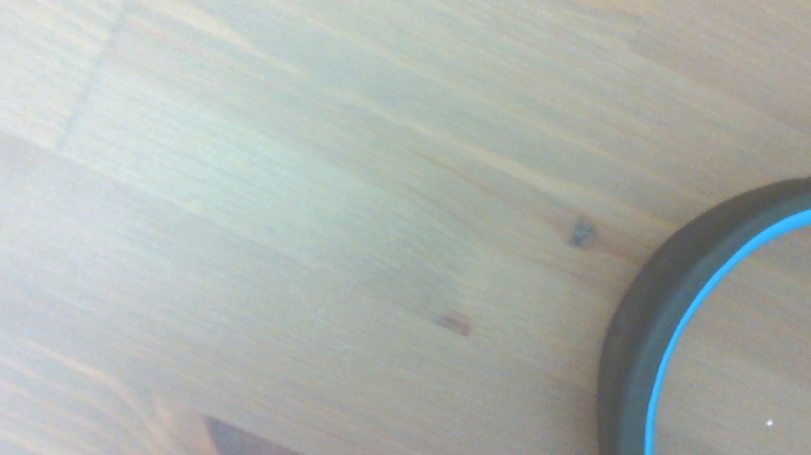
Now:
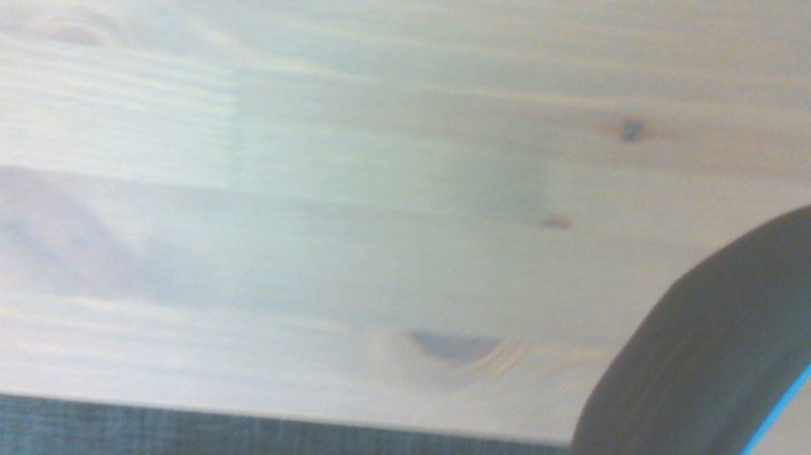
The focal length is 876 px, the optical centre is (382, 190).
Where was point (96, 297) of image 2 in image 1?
out of view
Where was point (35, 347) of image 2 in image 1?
out of view
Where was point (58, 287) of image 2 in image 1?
out of view
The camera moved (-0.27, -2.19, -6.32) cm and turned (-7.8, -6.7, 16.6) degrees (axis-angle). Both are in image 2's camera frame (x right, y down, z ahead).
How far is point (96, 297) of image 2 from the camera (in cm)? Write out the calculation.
Same point in image 1: out of view, so can't triangulate
Depth by eye ~ 30.0 cm
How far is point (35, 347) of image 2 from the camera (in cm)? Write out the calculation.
Same point in image 1: out of view, so can't triangulate
Depth by eye ~ 30.4 cm
